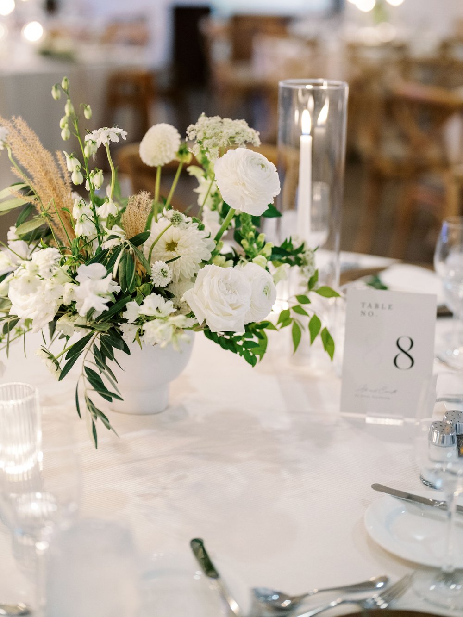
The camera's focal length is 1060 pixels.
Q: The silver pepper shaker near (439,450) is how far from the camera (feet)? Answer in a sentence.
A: The silver pepper shaker near (439,450) lies at roughly 4.0 feet from the camera.
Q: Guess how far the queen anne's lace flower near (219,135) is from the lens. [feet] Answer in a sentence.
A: The z-distance from the camera to the queen anne's lace flower near (219,135) is 4.5 feet.
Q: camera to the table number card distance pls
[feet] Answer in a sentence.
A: The z-distance from the camera to the table number card is 4.9 feet.
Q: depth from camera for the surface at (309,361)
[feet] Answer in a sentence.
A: Looking through the camera, the surface at (309,361) is about 5.4 feet away.
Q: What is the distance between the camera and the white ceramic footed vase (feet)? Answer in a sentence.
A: Seen from the camera, the white ceramic footed vase lies at a depth of 4.7 feet.
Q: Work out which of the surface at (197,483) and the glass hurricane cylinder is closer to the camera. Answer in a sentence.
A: Depth-wise, of the surface at (197,483) and the glass hurricane cylinder, the nearer is the surface at (197,483).
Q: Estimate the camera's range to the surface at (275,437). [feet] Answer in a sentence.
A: The distance between the lens and the surface at (275,437) is 4.7 feet.
